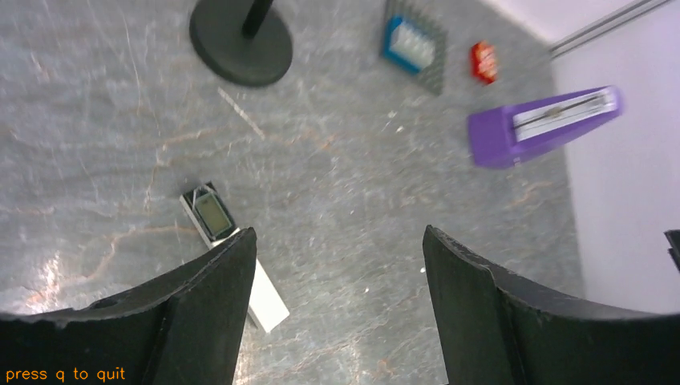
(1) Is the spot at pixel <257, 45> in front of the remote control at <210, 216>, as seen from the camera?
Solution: no
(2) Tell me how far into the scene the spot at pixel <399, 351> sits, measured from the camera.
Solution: 432 millimeters
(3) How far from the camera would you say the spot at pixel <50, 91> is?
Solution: 291 millimeters
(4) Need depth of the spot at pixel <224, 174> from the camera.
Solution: 357 millimeters
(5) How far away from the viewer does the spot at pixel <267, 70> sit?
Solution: 391 millimeters
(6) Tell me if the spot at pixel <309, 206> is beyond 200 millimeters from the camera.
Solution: yes
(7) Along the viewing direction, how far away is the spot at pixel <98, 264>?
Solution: 286 millimeters
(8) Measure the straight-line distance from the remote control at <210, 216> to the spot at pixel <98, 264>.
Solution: 96 millimeters
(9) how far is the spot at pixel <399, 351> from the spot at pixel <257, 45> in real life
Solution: 405 millimeters
